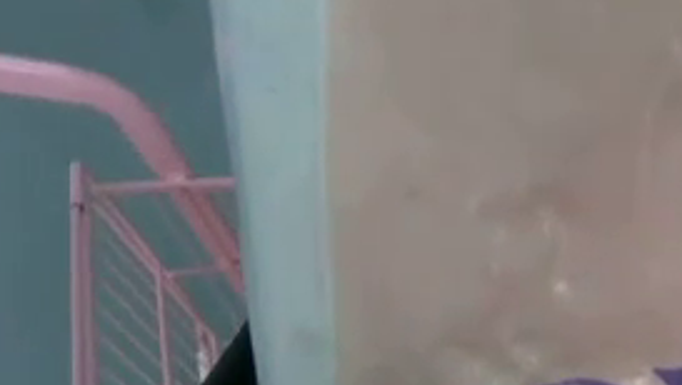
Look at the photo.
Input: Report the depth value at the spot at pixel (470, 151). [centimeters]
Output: 6.7 centimeters
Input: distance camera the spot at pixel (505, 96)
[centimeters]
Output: 6.5 centimeters
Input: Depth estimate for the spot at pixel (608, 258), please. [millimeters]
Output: 67 millimeters
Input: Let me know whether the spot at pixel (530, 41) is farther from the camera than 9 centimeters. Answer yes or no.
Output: No
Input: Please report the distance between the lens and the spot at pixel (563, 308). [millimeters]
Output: 69 millimeters
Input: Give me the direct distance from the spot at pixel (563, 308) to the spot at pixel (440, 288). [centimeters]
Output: 1.1 centimeters
